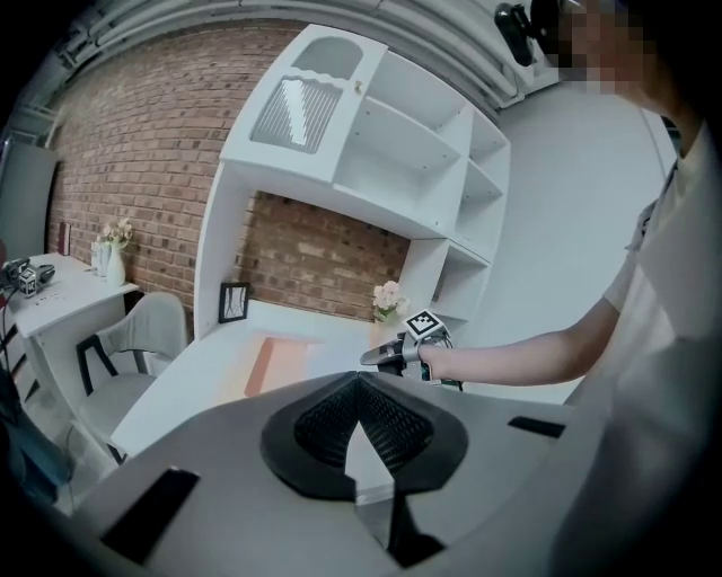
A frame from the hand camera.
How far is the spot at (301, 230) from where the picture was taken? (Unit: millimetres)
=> 685
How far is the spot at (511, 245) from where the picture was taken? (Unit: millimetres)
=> 722
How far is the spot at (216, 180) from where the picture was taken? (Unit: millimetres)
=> 309
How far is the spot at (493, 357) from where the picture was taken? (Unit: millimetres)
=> 242
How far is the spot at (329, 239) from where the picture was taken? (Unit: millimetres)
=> 726
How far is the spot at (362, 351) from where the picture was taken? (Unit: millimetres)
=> 685
